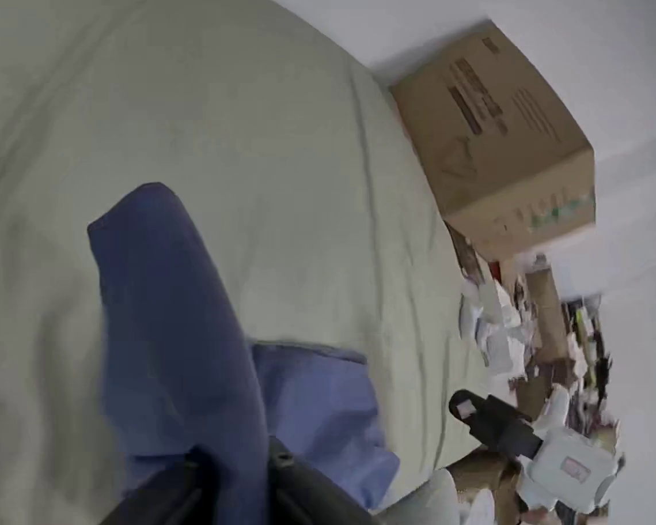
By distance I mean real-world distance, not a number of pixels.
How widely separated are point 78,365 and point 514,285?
157.9cm

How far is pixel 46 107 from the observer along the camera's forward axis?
21.1cm

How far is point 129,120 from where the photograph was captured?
27.6 centimetres

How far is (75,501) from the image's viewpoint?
0.130 meters

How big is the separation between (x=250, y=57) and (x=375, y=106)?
1.531ft

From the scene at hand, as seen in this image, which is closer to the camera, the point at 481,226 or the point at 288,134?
the point at 288,134

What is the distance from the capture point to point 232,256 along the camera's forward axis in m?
0.309

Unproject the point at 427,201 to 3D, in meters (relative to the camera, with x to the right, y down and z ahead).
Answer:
(0.265, -0.162, 0.852)

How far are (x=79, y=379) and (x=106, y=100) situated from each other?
28.1 cm

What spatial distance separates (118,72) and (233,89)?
0.563 ft

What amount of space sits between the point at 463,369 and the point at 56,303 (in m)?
0.729

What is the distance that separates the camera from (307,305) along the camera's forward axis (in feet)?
1.187

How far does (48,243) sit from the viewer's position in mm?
182

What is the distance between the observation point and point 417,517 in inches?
15.48

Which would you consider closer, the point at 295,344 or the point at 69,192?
the point at 69,192

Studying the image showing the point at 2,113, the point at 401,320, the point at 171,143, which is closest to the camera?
the point at 2,113

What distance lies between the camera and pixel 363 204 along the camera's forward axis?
552mm

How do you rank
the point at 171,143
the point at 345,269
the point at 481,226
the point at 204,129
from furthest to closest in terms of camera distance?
the point at 481,226 > the point at 345,269 > the point at 204,129 > the point at 171,143

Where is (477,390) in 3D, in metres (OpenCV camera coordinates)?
(0.376, 0.286, 0.714)

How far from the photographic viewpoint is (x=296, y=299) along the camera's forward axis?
35.2cm

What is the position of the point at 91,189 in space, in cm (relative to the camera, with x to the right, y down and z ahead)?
(-19.4, -7.0, 22.3)

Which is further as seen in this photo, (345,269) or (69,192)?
(345,269)

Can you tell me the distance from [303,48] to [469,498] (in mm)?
1178
